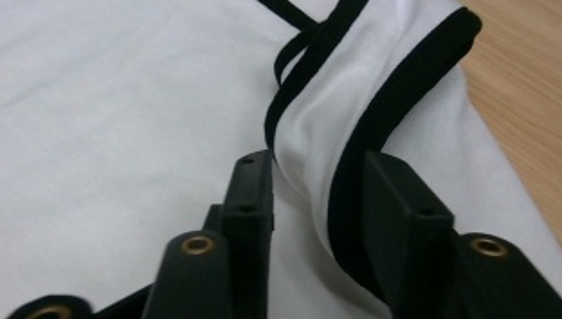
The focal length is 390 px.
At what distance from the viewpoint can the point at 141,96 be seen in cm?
14.5

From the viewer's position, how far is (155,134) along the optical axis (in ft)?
0.45

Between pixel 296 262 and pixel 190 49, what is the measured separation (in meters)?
0.09

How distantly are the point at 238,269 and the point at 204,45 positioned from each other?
0.11 metres

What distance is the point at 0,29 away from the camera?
159 mm

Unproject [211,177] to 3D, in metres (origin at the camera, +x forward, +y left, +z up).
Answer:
(0.131, 0.023, -0.006)

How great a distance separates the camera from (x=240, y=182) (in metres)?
0.08

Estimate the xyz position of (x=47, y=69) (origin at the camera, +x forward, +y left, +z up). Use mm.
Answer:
(150, 90, 35)

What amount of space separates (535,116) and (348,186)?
0.10 metres

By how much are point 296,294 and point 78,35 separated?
0.13m

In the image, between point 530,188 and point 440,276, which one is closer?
point 440,276

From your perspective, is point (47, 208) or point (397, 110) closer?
point (397, 110)

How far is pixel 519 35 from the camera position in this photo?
0.560 feet

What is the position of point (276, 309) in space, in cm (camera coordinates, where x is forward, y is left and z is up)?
(11.3, 0.1, -4.4)

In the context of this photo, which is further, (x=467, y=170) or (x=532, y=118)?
(x=532, y=118)

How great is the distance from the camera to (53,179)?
0.13m

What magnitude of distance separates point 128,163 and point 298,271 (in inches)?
2.64

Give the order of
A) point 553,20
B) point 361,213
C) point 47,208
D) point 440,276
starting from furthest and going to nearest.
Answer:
point 553,20 > point 47,208 > point 361,213 > point 440,276

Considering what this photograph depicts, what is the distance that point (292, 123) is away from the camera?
101 mm

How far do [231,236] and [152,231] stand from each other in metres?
0.06

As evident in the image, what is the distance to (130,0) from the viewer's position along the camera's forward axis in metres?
0.17

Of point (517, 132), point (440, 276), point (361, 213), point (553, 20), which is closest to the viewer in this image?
point (440, 276)

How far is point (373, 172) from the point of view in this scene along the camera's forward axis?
84 millimetres
